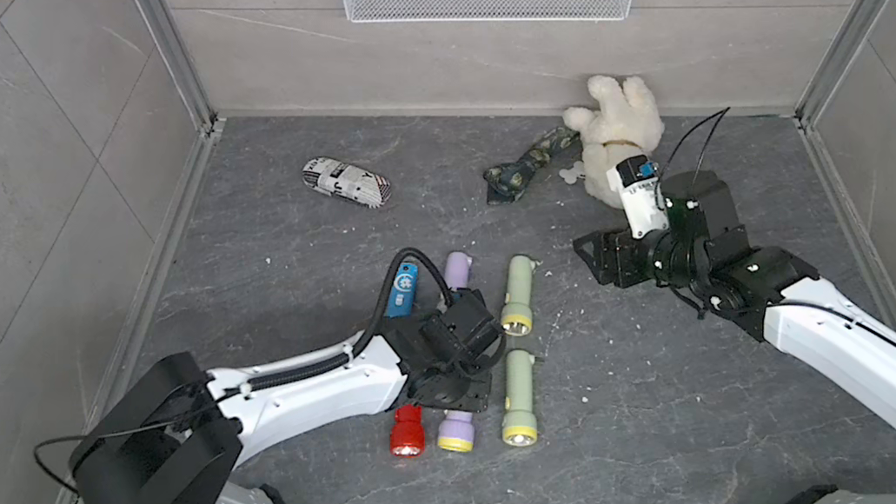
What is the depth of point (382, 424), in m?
0.86
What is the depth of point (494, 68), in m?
1.19
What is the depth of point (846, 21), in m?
1.10
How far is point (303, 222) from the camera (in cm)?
107.8
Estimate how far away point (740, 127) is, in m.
1.22
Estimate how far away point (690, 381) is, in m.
0.90
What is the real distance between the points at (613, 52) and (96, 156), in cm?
86.7
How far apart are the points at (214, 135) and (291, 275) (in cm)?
38.4
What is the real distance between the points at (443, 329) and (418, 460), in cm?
26.7
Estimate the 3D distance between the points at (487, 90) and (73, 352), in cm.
78.7
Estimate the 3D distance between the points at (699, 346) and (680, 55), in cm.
52.6
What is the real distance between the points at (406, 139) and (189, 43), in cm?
42.5
